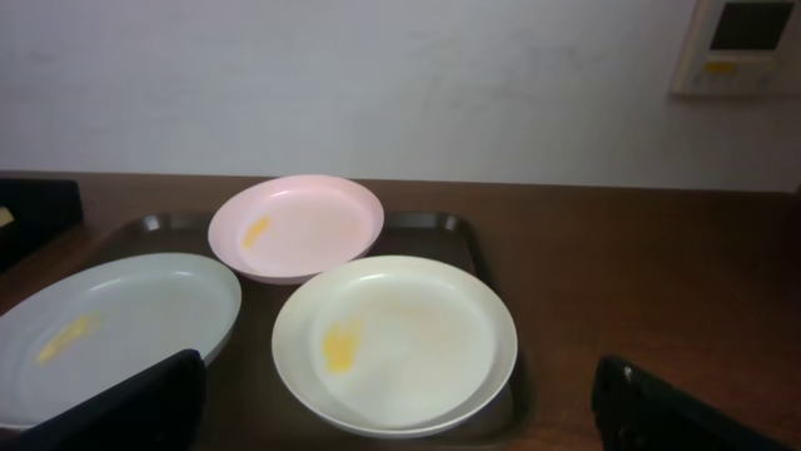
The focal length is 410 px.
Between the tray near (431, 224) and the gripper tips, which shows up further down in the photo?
the gripper tips
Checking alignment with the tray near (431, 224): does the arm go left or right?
right
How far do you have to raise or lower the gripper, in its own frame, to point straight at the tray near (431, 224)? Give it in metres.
down 0.137 metres
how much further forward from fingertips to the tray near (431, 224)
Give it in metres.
~0.383 metres
